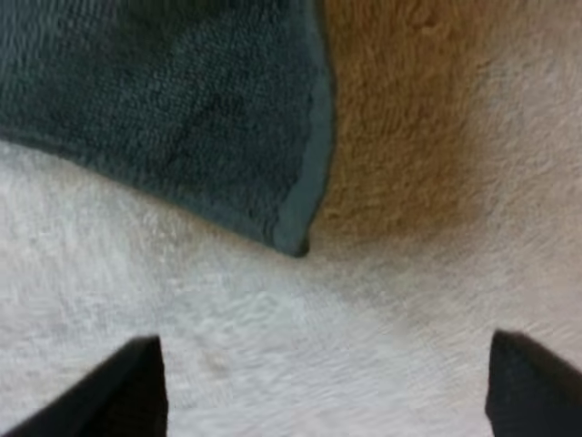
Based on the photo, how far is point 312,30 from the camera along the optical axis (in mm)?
160

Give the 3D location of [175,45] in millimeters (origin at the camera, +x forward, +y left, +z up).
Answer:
(160, 35, 52)

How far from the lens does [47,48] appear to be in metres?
0.157

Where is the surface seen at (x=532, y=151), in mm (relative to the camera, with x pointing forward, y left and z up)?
(196, -83, 27)

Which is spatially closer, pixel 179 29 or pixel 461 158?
pixel 179 29

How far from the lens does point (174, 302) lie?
0.199 metres

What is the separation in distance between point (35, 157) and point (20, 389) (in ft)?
0.277

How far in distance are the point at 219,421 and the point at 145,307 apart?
0.173ft

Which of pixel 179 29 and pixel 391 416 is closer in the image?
pixel 179 29

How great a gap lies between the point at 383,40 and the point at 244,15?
46 mm

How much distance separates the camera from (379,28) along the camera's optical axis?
0.176 m

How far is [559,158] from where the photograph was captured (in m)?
0.198

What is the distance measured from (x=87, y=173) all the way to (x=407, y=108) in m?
0.108

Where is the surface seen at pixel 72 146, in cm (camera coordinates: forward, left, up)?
(16.4, 6.6, 2.4)

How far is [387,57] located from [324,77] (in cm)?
2.6

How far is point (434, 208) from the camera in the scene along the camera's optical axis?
0.197 meters

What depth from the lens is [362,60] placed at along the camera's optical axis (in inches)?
6.96

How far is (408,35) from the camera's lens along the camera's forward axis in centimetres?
17.9

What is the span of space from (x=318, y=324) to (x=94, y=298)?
0.081 m

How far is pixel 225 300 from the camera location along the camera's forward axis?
0.200 metres
